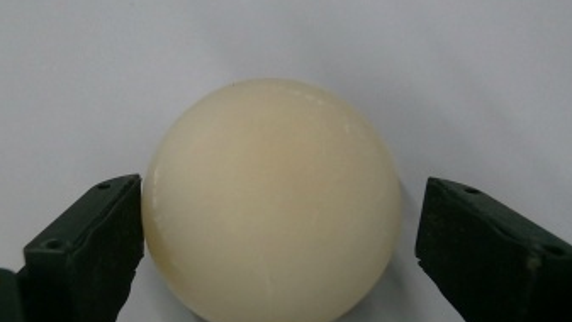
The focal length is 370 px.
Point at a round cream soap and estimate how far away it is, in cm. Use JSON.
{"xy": [270, 192], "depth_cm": 9.1}
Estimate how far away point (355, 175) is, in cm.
9.2
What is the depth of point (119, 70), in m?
0.138
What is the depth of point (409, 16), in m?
0.137
